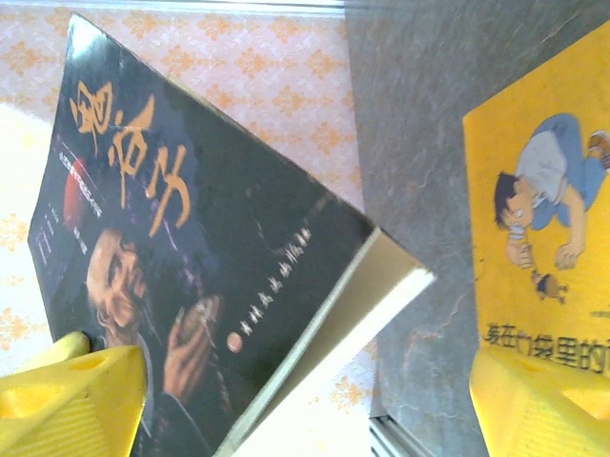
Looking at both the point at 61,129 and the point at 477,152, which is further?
the point at 477,152

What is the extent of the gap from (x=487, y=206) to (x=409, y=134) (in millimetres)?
163

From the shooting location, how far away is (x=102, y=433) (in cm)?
7.5

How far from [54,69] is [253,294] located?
692 mm

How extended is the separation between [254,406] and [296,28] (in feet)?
2.316

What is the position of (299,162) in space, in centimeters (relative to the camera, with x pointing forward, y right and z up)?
(63.5, -1.6, 10.7)

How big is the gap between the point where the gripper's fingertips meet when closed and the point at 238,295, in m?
0.030

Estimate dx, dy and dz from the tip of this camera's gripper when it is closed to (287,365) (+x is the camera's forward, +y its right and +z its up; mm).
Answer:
(2, -6, -1)

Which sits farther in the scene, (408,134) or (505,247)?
(408,134)

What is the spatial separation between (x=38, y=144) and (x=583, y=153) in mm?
692

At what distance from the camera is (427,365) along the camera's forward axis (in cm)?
37.2

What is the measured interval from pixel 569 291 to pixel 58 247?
267mm

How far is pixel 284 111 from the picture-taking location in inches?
25.44

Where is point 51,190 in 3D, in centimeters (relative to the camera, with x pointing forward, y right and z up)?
(21.6, -15.1, 2.0)

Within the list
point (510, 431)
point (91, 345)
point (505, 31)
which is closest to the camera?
point (510, 431)

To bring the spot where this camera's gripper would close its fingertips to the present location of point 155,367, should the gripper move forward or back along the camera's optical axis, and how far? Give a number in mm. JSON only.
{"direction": "forward", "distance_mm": 35}

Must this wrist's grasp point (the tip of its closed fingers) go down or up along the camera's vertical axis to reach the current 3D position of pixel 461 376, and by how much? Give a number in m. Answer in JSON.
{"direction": "down", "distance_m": 0.092}

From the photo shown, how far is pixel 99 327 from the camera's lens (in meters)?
0.159

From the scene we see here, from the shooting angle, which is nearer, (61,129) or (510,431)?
(510,431)

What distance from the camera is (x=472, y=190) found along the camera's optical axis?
0.263 metres

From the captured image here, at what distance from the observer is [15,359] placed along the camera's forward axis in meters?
0.528

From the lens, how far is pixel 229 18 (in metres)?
0.658

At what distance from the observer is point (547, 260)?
0.195 meters

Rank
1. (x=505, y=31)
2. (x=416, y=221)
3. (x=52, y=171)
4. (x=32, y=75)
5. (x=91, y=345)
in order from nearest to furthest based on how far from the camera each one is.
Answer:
1. (x=91, y=345)
2. (x=52, y=171)
3. (x=505, y=31)
4. (x=416, y=221)
5. (x=32, y=75)

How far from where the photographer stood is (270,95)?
64.7 centimetres

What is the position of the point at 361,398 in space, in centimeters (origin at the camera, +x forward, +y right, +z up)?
(59.2, 8.4, -27.6)

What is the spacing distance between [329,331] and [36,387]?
0.064 m
